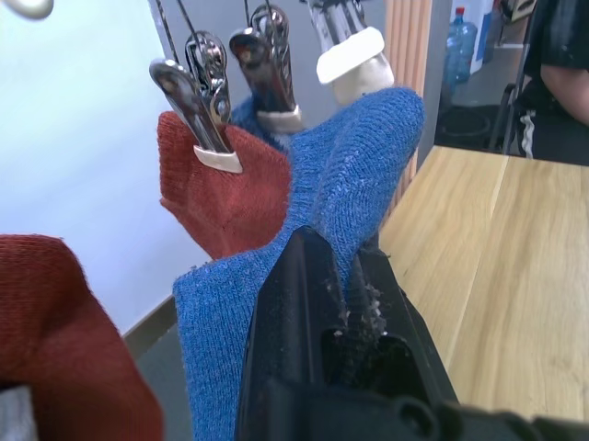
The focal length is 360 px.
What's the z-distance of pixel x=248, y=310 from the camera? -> 94 millimetres
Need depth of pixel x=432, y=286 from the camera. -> 349 millimetres
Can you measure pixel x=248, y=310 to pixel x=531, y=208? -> 405 millimetres
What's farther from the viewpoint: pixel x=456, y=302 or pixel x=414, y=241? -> pixel x=414, y=241
